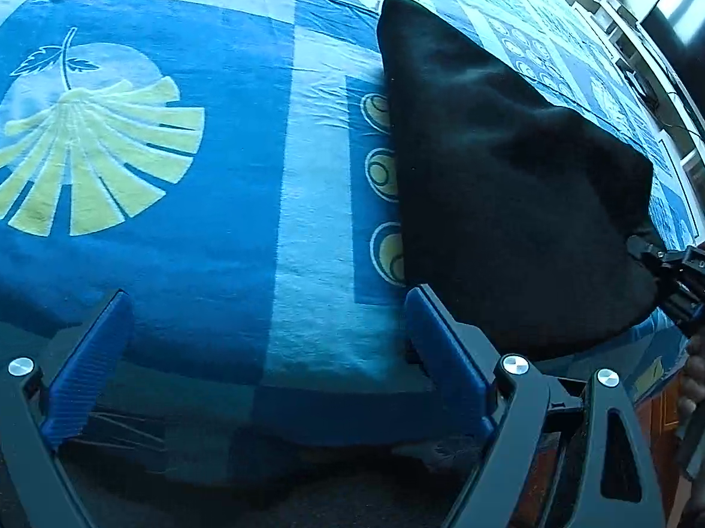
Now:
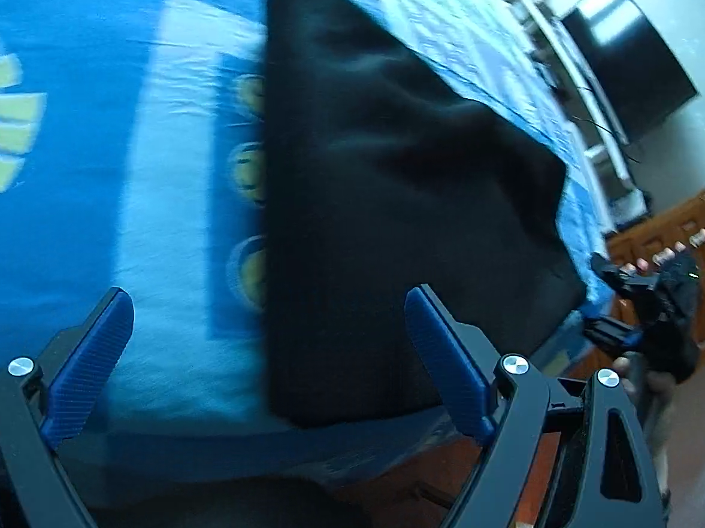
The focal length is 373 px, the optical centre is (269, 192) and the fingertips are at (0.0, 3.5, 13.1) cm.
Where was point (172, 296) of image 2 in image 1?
[325, 266]
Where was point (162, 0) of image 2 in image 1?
[290, 33]
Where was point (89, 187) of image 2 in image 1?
[252, 180]
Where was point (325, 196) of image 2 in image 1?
[446, 184]
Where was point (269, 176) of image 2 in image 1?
[397, 176]
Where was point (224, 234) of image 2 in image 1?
[365, 219]
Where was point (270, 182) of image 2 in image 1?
[400, 177]
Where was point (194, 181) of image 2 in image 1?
[338, 178]
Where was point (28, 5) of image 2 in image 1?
[175, 36]
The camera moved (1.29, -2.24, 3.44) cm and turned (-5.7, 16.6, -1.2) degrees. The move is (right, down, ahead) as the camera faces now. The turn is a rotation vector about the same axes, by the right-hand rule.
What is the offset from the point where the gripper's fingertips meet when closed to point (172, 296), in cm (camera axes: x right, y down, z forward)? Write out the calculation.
In image 1: (325, 266)
Lens distortion: small
With the camera's turn undone = (325, 266) rotated by (5.7, -16.6, 1.2) degrees = (215, 228)
Shift in y = 228 - 296 = -68 px
Pixels from centre = 228 - 192 = 36 px
Depth = (focal length · move down - pixels from centre · move ahead) / shift = (373 · (-2.24) - 36 · 3.44) / (-68) = (-835.52 - 123.84) / (-68) = -959.36 / (-68) = 14.1 cm
Right of the camera ≈ -3.9 cm
Down from the camera ≈ 4.1 cm
Offset = (right, down, depth) - fingertips = (-3.9, 4.1, 14.1) - (0.0, 3.5, 13.1) = (-3.9, 0.6, 1.0) cm
Between the fingers? maybe
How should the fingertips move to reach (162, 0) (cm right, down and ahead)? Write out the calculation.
In image 1: (290, 33)
Lens distortion: too large to triangulate
Depth ≈ 20.2 cm
Right of the camera ≈ -6.7 cm
Down from the camera ≈ -11.9 cm
Offset = (right, down, depth) - fingertips = (-6.7, -11.9, 20.2) - (0.0, 3.5, 13.1) = (-6.7, -15.4, 7.1) cm
Between the fingers? no
